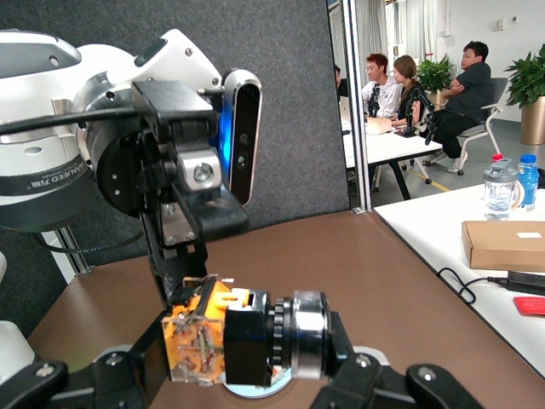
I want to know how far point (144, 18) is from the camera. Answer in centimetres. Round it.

112 cm

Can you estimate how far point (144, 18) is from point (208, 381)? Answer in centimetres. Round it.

129 cm

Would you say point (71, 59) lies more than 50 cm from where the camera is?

nope

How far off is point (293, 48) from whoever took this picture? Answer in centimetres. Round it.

118 cm

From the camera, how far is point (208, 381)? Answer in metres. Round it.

0.13 m

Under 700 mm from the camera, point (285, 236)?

nope

